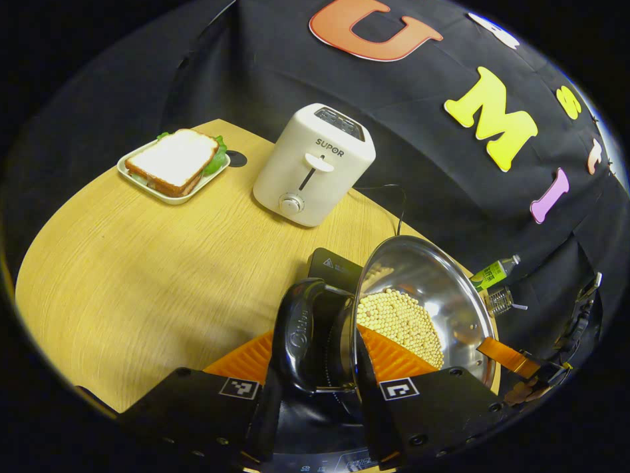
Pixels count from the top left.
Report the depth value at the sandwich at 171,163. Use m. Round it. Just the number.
0.20
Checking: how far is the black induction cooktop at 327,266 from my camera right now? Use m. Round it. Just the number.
0.22
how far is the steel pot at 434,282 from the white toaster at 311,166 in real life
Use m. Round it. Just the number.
0.22
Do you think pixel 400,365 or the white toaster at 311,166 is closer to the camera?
pixel 400,365
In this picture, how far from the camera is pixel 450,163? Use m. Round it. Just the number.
0.50
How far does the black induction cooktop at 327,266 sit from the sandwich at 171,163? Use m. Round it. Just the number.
0.24
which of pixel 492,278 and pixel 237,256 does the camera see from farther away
pixel 492,278
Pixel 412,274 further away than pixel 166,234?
Yes.
